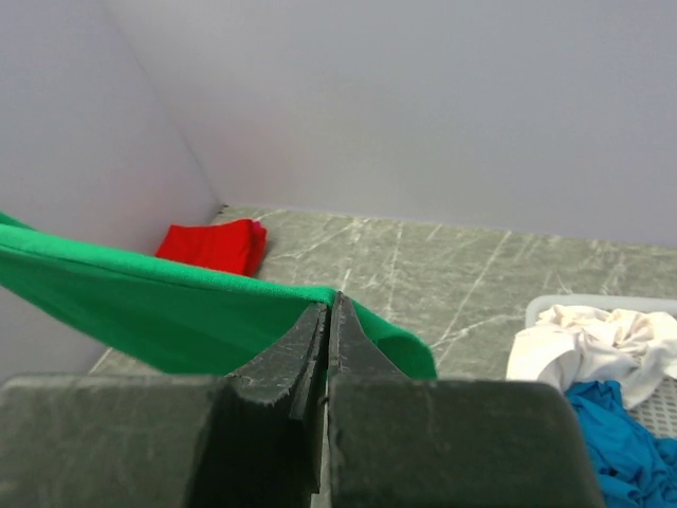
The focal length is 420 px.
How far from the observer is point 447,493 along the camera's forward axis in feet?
0.093

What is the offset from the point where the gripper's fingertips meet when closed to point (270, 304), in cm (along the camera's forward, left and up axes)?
(1.0, 2.4, -0.1)

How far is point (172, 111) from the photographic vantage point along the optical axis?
1046 mm

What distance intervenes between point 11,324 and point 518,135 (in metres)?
1.015

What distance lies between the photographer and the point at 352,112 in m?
0.837

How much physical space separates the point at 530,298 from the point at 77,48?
1029 mm

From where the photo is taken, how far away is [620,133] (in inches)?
26.17

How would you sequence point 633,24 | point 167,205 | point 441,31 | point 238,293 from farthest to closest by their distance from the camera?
1. point 167,205
2. point 441,31
3. point 633,24
4. point 238,293

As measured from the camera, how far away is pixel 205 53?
0.874m

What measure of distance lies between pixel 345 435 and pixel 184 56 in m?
1.039

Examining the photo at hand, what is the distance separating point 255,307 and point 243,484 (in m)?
0.122

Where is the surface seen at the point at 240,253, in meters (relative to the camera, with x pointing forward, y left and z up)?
(0.953, 0.244, -0.003)

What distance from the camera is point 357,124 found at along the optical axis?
854 millimetres

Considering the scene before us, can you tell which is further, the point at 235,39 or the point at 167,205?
the point at 167,205

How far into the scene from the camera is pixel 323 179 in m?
1.007

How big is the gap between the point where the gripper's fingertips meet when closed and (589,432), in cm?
52.4

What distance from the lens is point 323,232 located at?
103.0cm

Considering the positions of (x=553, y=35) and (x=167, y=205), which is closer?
(x=553, y=35)

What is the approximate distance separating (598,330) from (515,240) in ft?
1.027

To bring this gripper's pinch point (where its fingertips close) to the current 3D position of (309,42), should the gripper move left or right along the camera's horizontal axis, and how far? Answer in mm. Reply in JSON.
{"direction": "left", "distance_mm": 64}

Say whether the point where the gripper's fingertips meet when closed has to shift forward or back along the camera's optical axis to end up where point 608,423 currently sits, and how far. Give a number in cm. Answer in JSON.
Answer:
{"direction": "forward", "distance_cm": 36.4}

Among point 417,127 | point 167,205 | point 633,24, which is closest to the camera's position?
point 633,24

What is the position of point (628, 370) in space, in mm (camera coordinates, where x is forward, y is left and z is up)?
(569, -390, -164)

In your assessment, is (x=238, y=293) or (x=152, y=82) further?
(x=152, y=82)

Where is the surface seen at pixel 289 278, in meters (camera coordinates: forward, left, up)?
(0.946, 0.131, -0.060)

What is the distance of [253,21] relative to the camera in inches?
30.59

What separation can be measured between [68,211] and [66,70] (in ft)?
0.933
